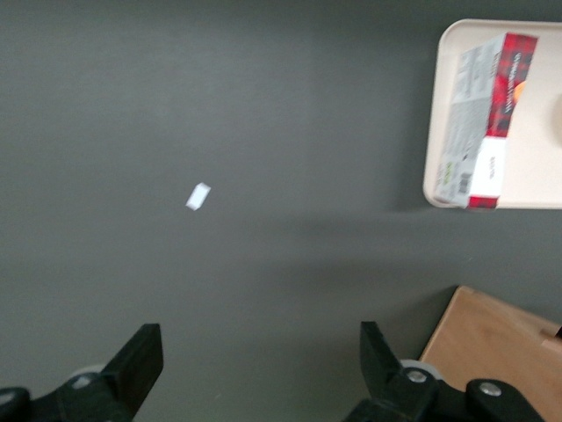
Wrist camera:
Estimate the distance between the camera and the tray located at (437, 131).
51.2 cm.

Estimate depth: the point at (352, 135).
50.8 cm.

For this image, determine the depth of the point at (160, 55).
47.2 cm.

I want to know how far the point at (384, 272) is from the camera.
55.8 cm.

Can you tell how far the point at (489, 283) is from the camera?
57.2 cm.

